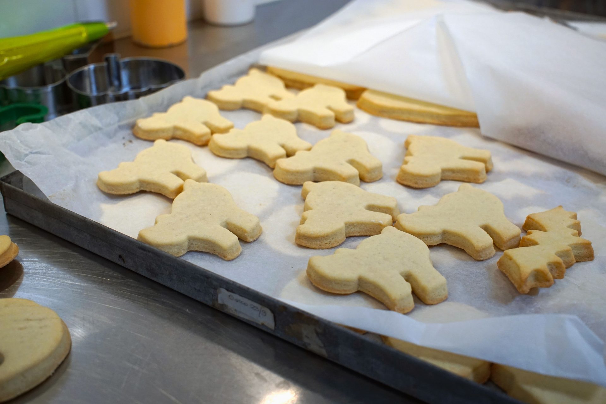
Query: I'd like the distance from the camera to the metal cookie cutter at (121, 79). Reply in plain English.
Result: It's about 75.9 cm away.
Query: Work out how far the label sticker on tray at (245, 308) is from the camera's viewpoint. Reply in plain English.
Result: Looks like 47.3 cm.
Query: What is the longest dimension of the metal cookie cutter at (121, 79)? Reply in plain English.
Result: 10.4 cm, roughly.
Query: How far off is the animal-shaped cookie at (382, 271) from whoever took this picture? Reply in plain English.
Result: Approximately 50.1 cm.
